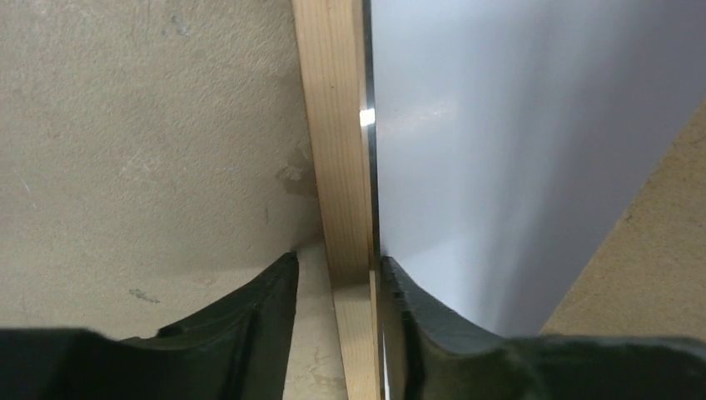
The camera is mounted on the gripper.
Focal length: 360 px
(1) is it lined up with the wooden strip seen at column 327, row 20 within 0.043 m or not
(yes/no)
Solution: no
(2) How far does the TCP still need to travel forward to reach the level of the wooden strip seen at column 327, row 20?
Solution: ~0.009 m
